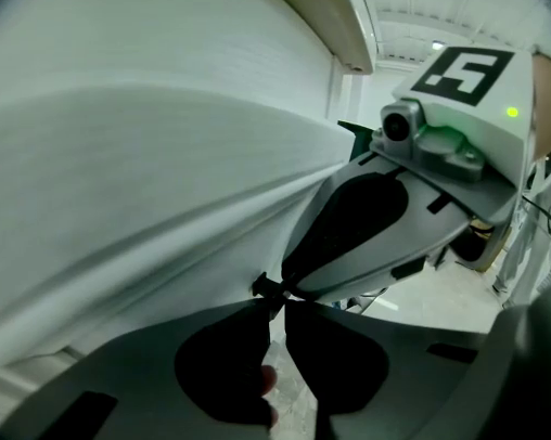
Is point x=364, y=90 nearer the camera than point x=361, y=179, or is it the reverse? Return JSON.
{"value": "point x=361, y=179"}
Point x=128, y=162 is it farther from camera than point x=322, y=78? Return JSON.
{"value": false}
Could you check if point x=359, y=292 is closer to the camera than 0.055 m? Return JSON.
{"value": false}
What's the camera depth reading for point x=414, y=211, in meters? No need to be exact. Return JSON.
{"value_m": 0.08}
